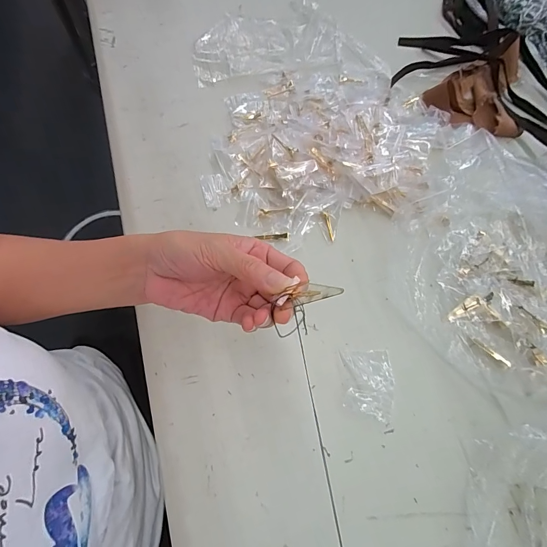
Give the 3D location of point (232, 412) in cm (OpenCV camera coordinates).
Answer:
(-4.0, 13.5, 32.7)

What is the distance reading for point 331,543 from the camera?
0.930ft

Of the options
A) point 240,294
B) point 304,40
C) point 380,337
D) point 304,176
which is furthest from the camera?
point 304,40

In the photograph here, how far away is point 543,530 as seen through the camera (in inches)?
11.23

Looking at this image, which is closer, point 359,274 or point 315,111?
point 359,274

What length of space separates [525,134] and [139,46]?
2.020 feet

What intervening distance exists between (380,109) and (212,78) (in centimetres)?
26.5

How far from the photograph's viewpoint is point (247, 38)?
0.548 meters

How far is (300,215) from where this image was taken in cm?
41.0

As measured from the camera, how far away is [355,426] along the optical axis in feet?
1.058

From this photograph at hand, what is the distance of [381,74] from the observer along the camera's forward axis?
53.2 cm

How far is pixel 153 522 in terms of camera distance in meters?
0.364

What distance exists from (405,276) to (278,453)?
0.754 feet

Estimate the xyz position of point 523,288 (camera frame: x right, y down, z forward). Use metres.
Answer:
(0.269, 0.016, 0.362)

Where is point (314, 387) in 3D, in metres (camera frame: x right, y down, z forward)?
(0.041, 0.114, 0.338)

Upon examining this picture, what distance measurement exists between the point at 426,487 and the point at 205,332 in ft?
0.828

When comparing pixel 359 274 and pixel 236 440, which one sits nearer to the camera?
pixel 236 440

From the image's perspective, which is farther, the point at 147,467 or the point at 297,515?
the point at 147,467

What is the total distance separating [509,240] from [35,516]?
1.641 ft

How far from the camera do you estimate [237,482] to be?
30.3 centimetres

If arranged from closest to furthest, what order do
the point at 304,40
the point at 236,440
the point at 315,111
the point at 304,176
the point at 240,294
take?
the point at 240,294
the point at 236,440
the point at 304,176
the point at 315,111
the point at 304,40

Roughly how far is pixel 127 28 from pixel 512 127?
2.090 ft

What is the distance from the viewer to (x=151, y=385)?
33.8 cm
